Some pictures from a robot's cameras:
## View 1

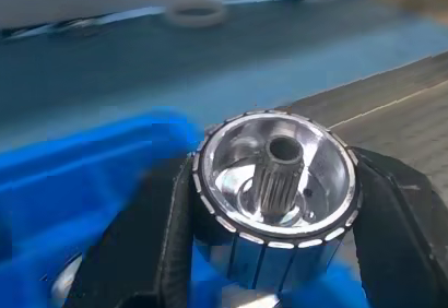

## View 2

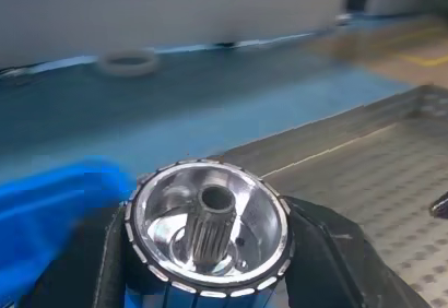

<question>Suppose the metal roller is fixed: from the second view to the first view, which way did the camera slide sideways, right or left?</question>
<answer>left</answer>
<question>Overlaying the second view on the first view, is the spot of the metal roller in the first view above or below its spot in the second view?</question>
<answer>above</answer>
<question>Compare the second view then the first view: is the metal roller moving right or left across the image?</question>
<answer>right</answer>
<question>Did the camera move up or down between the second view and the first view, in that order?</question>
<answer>down</answer>
